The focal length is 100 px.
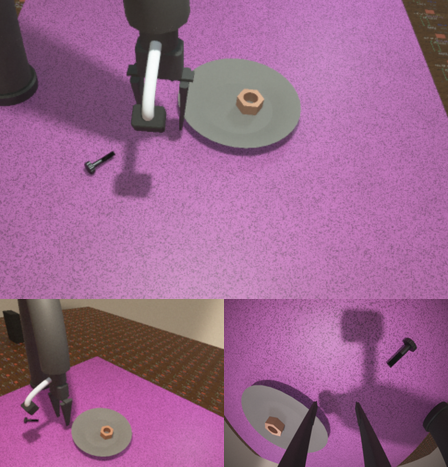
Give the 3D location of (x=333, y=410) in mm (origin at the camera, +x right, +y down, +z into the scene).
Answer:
(-4, 46, 166)

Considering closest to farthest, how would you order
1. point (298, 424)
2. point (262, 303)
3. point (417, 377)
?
1. point (262, 303)
2. point (417, 377)
3. point (298, 424)

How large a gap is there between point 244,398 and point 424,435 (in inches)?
18.93

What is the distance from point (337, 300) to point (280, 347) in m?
0.094

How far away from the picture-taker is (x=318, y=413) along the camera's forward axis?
0.171 m

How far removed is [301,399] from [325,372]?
0.202 ft

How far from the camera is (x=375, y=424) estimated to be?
0.178 meters

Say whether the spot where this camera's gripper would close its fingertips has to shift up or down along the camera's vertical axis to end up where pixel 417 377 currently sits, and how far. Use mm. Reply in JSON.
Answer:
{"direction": "up", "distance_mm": 38}

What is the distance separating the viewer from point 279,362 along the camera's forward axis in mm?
132

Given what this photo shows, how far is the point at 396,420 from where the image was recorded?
0.173 m

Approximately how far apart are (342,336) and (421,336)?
4.59 inches

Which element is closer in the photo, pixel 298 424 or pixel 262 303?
pixel 262 303

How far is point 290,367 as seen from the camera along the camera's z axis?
0.441 feet

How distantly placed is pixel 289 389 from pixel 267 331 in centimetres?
9.5

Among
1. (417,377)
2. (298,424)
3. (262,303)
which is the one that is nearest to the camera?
(262,303)

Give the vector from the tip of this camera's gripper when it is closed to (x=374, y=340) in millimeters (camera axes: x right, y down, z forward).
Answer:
(46, -81, -21)

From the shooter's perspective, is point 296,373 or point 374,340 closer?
point 374,340

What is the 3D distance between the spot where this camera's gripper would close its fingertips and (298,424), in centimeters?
10.2

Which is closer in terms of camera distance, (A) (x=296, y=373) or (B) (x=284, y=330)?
(B) (x=284, y=330)

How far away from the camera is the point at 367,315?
100mm

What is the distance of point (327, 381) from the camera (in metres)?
0.142

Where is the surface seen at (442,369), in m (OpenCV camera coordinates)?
(0.199, -0.025, 0.119)

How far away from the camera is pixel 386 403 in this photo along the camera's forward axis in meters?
0.155

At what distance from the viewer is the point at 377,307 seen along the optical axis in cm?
9.3

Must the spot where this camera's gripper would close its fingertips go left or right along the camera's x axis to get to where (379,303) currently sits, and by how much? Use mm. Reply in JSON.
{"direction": "right", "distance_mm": 52}

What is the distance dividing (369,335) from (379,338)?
1.3 centimetres

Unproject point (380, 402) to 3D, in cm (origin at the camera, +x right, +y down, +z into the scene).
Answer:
(7.1, 3.1, 15.4)
